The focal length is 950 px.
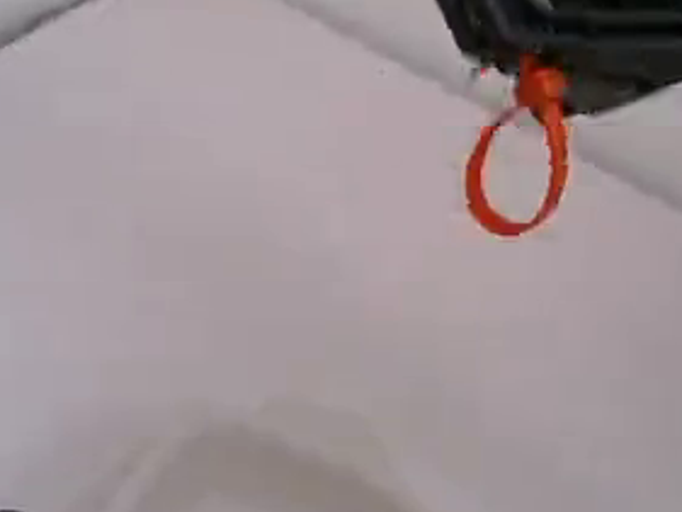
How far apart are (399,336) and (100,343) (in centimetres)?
18.7

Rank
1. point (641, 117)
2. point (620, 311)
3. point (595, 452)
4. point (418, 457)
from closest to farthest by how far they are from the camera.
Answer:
point (418, 457), point (595, 452), point (620, 311), point (641, 117)

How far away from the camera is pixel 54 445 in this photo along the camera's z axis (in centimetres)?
46.9

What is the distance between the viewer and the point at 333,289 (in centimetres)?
63.2

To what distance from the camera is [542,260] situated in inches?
29.87

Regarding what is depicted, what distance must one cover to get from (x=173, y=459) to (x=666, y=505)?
1.015ft

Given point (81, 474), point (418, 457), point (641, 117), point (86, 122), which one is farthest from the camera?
point (641, 117)

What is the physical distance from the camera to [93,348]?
52.3 cm

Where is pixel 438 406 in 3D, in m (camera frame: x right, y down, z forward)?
(0.060, 0.091, 0.579)

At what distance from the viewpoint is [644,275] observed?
80.2 centimetres

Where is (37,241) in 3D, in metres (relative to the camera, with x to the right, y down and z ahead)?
(-0.169, -0.009, 0.572)

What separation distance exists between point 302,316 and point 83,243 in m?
0.134

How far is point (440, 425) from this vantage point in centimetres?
56.8

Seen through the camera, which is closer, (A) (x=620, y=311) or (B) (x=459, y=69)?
(A) (x=620, y=311)

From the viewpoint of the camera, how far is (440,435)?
1.840ft

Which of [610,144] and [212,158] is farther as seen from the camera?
[610,144]

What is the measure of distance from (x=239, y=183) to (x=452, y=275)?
0.166 m

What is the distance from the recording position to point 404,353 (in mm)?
609

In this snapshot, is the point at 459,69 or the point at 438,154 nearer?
the point at 438,154

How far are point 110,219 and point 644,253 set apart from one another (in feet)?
1.539

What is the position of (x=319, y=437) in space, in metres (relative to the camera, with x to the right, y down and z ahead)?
(-0.010, 0.096, 0.516)

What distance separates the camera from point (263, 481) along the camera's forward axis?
473 millimetres

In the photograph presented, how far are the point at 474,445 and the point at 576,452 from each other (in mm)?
74
